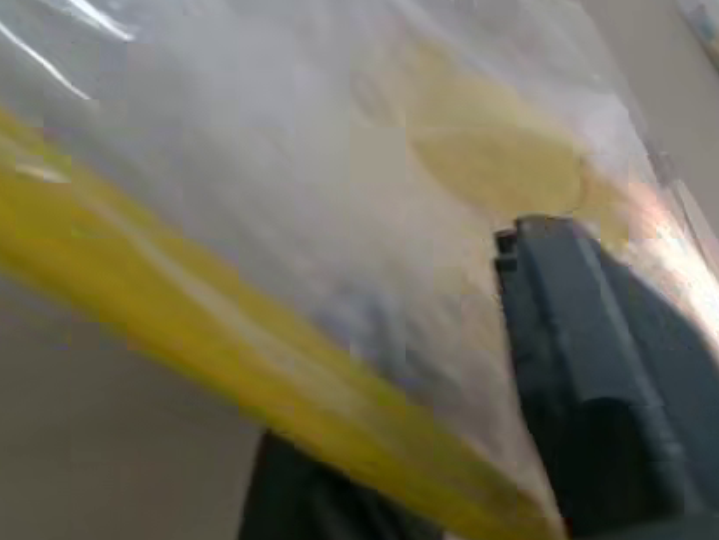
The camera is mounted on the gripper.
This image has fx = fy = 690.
**Question:** depth from camera for point (188, 368)
A rough figure will do. Spell it out.
**Answer:** seven centimetres

**Question:** Estimate the distance between the camera and point (611, 523). A rough figure will do. Spell it out.
**Answer:** six centimetres

**Question:** How far do you reckon point (188, 368) is from point (611, 523)? A rough figure will do. Spell it out.
**Answer:** four centimetres

**Question:** Report the depth value at point (267, 434). A rough figure will do. Spell it out.
**Answer:** eight centimetres

**Question:** Which sits in front relative to the camera, point (274, 328) or point (282, 185)?
**Answer:** point (274, 328)

